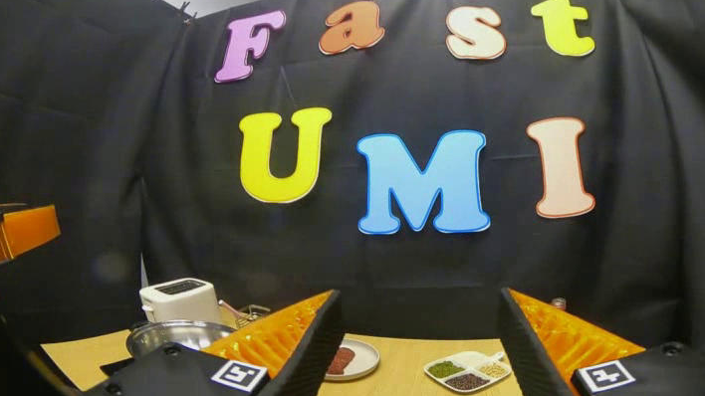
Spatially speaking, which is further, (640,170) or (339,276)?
(339,276)

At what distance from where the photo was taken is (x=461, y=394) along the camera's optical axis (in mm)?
506

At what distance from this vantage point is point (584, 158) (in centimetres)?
68.8

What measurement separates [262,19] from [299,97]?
18.80 inches

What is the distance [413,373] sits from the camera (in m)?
0.623

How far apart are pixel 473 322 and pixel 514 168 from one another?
0.503m

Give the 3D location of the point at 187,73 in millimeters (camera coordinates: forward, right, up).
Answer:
(1151, -742, 559)

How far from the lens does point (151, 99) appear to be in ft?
3.713

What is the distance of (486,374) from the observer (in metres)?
0.547

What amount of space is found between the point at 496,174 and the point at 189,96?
118.2 cm

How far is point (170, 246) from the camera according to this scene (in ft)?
3.500

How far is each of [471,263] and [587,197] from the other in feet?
1.236

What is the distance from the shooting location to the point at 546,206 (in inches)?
28.61

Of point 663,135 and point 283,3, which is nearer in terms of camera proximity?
point 663,135

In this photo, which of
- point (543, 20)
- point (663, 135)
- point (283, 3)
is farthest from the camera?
point (283, 3)

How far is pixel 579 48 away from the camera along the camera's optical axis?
682 mm

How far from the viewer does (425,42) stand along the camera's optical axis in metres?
0.857

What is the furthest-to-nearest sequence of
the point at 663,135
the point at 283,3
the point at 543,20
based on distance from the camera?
the point at 283,3, the point at 543,20, the point at 663,135

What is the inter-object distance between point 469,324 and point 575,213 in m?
0.456

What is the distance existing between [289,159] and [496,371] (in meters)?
0.857

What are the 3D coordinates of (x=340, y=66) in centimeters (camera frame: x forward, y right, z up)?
(94.2, -5.5, 47.0)

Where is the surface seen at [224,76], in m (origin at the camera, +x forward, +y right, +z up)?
(1.086, -0.518, 0.501)

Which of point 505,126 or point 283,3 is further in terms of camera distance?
point 283,3
